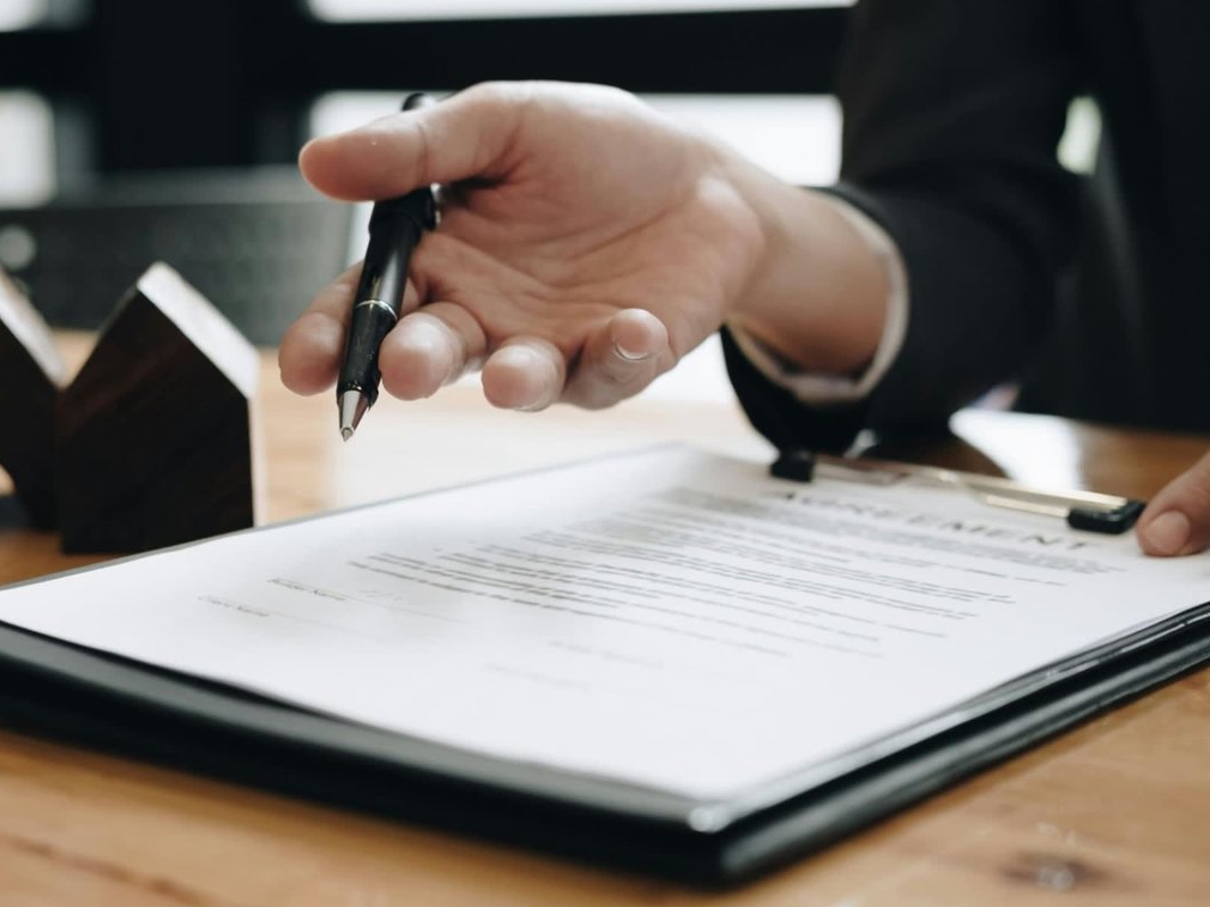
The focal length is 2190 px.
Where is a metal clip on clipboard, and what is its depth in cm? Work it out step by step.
Location: (975, 486)
Edges: (778, 460), (1137, 518)
Span in pixels = √((1137 − 778)² + (518 − 460)²) = 364 px
Physical span ≈ 11.3 cm
Depth = focal length × physical span / span in pixels = 2190 × 11.3 / 364 = 68.0 cm
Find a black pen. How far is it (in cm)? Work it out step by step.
Location: (380, 292)
Edges: (343, 437), (430, 100)
Span in pixels = √((430 − 343)² + (437 − 100)²) = 348 px
Physical span ≈ 10.2 cm
Depth = focal length × physical span / span in pixels = 2190 × 10.2 / 348 = 64.2 cm
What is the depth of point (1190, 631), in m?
0.560
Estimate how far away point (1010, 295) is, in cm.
90.3
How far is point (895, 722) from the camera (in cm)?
48.5
